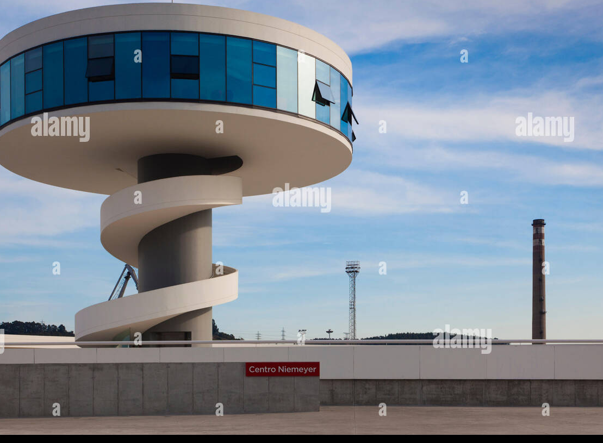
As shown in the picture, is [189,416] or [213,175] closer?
[189,416]

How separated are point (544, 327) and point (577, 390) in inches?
1271

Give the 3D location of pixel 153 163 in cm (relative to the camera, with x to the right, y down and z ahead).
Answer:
(-594, -233, 3012)

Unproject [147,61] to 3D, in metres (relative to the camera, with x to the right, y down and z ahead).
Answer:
(-5.17, -5.38, 25.31)

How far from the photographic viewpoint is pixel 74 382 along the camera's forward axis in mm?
21085

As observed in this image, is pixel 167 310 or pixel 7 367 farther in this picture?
pixel 167 310

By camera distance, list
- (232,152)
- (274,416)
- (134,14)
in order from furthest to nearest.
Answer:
(232,152)
(134,14)
(274,416)

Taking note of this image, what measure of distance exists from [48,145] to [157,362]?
38.1 feet

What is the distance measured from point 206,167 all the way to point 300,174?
531cm

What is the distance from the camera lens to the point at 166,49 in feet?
82.9

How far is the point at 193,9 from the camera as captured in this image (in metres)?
25.4

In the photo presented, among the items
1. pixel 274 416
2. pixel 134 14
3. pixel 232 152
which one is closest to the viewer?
pixel 274 416

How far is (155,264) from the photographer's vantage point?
29.8 m

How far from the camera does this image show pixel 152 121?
26198 millimetres

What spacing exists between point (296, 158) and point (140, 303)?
362 inches

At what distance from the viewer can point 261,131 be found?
2779 centimetres

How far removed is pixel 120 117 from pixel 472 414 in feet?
49.0

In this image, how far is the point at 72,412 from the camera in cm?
2100

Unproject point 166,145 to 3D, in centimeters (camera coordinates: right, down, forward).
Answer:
(-526, -294, 2923)

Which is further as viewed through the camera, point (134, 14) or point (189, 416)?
point (134, 14)

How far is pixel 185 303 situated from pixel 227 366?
22.1 feet

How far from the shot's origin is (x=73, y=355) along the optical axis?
23.5 meters

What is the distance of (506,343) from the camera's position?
25.0m
